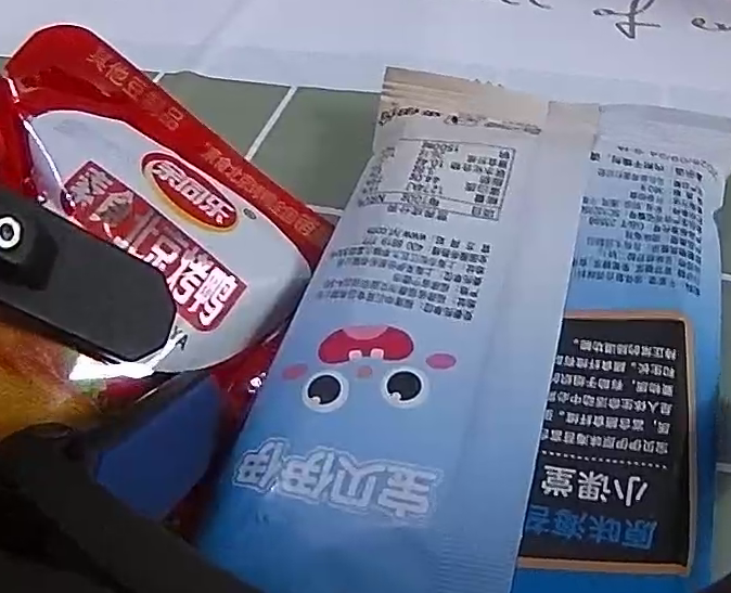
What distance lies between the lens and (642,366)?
137 millimetres

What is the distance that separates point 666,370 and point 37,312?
10.7cm

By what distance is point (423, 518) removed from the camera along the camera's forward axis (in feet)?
0.410

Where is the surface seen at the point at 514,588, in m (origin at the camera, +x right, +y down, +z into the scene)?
(0.022, 0.045, 0.118)

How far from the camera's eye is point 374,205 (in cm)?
16.6

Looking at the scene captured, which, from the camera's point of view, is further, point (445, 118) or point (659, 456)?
point (445, 118)

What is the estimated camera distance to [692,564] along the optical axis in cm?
11.7

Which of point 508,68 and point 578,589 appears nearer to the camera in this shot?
point 578,589

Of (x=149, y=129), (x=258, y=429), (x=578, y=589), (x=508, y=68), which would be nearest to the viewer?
(x=578, y=589)

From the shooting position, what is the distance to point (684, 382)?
5.31 inches

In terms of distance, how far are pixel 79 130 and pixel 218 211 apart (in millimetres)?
34

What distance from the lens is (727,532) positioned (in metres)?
0.133

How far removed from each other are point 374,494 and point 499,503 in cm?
2.0

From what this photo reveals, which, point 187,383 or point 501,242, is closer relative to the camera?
point 187,383

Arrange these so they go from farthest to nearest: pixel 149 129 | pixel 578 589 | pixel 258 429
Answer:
pixel 149 129 > pixel 258 429 > pixel 578 589

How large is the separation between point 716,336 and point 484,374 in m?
0.044

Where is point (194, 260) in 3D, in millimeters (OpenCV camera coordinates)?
(-33, -6, 156)

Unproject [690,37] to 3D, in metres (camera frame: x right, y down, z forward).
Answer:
(0.102, -0.081, 0.233)

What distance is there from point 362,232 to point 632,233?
54 millimetres

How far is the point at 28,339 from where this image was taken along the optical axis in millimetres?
134

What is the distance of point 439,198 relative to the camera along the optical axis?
0.164m

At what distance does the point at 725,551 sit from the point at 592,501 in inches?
1.22

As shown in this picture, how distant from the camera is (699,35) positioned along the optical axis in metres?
0.232
